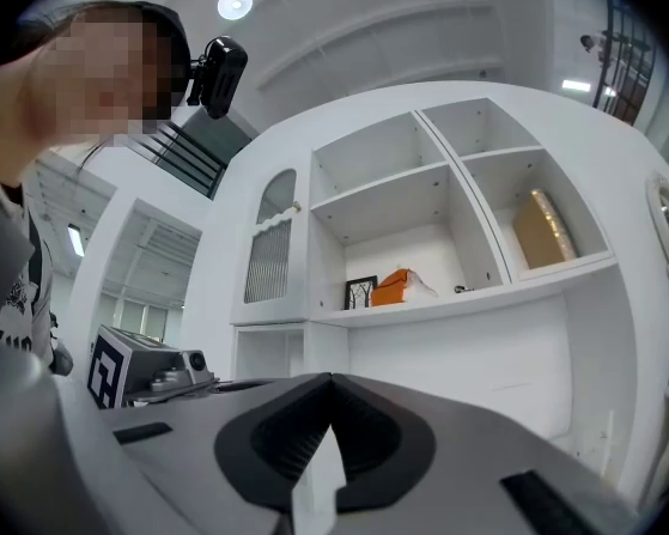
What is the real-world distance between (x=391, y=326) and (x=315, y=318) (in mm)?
259

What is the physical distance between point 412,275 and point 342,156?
55.8 cm

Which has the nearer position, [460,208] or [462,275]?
[460,208]

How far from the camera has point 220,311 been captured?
982 mm

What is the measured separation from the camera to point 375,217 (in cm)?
53.7

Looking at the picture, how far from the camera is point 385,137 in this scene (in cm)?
56.9

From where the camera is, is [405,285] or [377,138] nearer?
[405,285]

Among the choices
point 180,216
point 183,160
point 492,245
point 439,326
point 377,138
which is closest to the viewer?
point 492,245

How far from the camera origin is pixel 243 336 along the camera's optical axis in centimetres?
48.3

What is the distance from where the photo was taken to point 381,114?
953 mm

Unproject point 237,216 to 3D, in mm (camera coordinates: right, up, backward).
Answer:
(-765, 416, -1311)

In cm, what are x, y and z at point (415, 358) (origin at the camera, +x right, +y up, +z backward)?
(23.0, -25.3, -44.6)

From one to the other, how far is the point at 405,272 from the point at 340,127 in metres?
1.237

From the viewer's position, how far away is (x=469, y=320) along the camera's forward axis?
1.365 feet

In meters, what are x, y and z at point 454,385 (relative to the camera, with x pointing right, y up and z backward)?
(0.322, -0.311, -0.372)

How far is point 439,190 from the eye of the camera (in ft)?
1.416

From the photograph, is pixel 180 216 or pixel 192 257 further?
pixel 192 257

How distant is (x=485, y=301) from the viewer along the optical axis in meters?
0.277

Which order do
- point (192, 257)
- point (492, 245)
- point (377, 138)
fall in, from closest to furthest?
point (492, 245), point (377, 138), point (192, 257)

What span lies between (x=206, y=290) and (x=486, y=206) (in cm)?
155.4

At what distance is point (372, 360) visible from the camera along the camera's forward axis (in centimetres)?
49.6

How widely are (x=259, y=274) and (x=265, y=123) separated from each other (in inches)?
117.16
